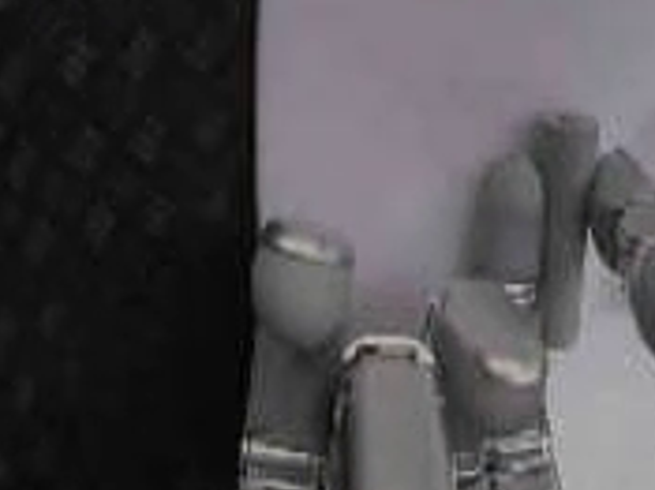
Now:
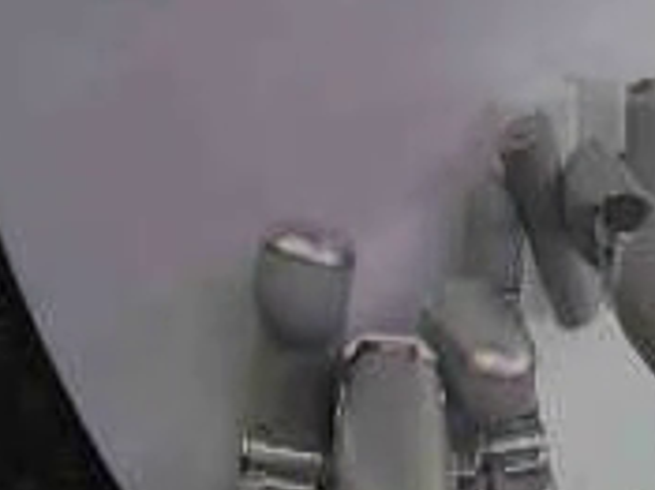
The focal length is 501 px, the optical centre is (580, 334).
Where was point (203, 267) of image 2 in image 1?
[405, 93]
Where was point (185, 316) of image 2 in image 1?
[373, 126]
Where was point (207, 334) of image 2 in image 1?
[385, 155]
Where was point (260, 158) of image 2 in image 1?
[483, 32]
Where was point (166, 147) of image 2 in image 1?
out of view
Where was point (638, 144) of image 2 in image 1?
out of view
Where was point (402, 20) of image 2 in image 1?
out of view
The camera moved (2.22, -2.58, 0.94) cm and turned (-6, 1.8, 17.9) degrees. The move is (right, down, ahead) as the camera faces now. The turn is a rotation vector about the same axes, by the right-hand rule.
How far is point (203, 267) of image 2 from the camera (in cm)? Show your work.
In image 1: (405, 93)
Lens distortion: too large to triangulate
Depth by eye ≈ 8.2 cm
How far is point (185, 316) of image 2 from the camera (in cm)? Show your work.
In image 1: (373, 126)
Lens distortion: too large to triangulate
Depth by eye ≈ 8.0 cm
